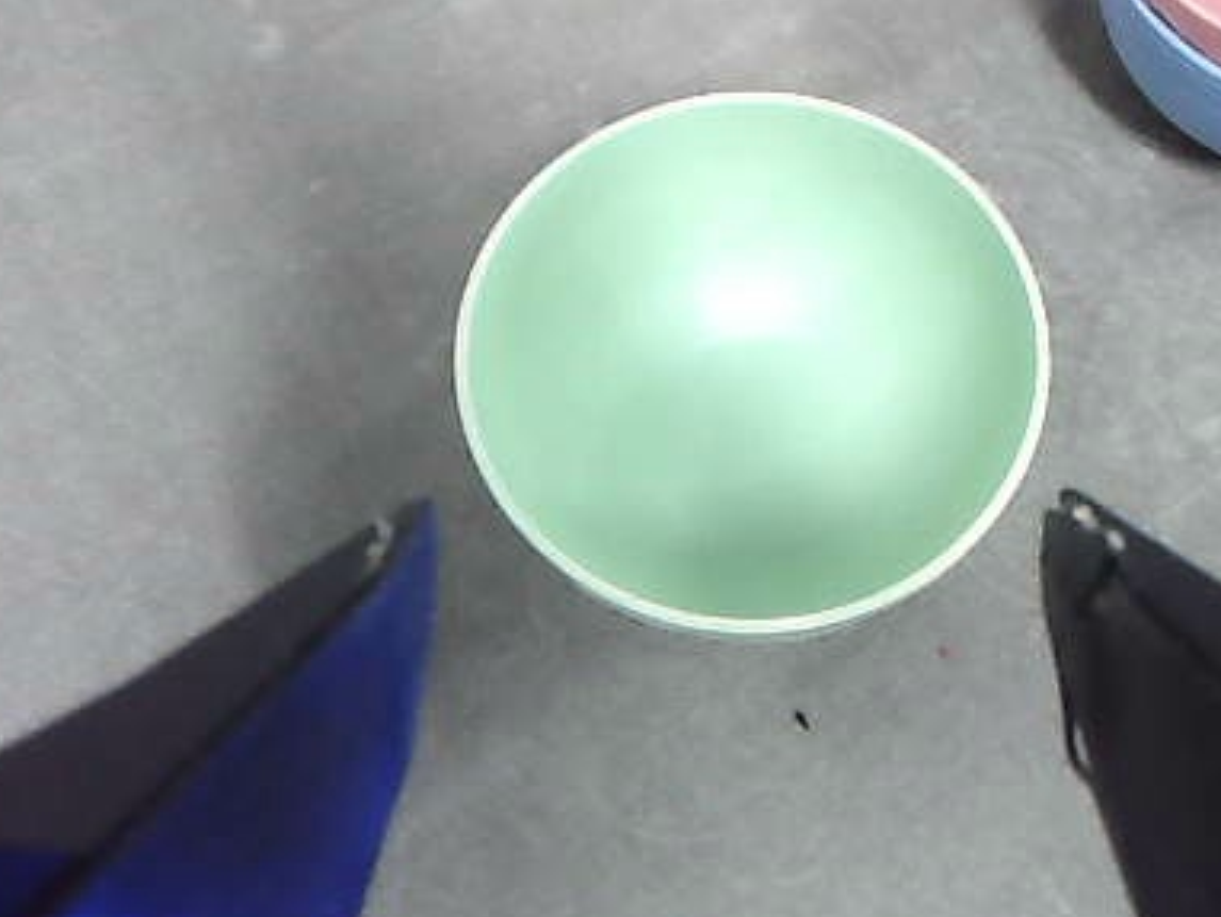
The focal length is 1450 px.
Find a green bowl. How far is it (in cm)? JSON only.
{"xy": [752, 327], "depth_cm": 43.9}
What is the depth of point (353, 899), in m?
0.110
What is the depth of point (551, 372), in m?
0.408
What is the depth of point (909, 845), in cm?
37.9
